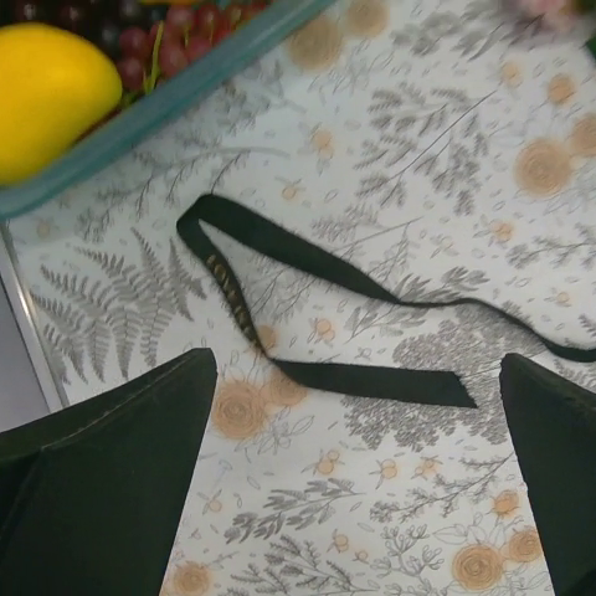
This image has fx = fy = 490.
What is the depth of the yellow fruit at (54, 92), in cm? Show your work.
Real size ≈ 6.8 cm
Edges: (54, 27), (54, 159)
Size in pixels = 159 - 27 = 132 px
Depth = focal length · real size / size in pixels = 490 · 6.8 / 132 = 25.2 cm
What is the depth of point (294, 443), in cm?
36.2
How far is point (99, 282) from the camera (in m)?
0.348
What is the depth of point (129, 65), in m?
0.294
